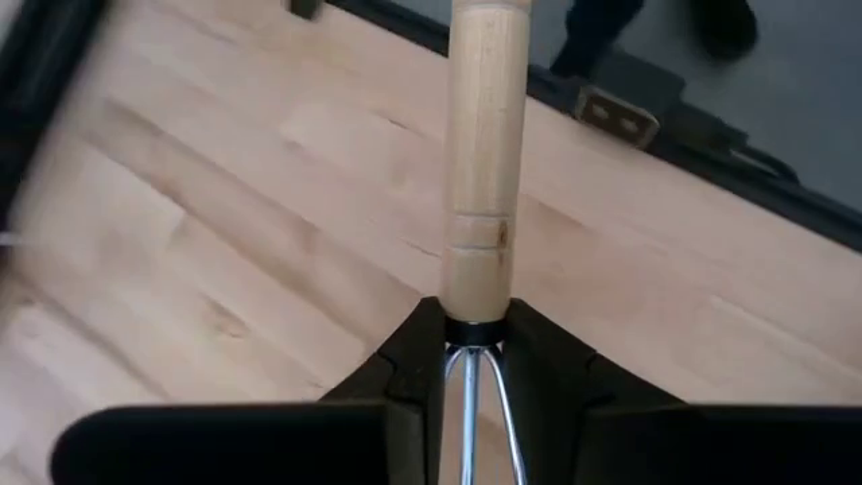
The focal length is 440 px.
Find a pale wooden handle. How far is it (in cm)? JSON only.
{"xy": [489, 38], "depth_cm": 9.0}
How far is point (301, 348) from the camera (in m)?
0.32
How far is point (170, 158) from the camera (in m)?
0.36
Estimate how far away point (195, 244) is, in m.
0.34
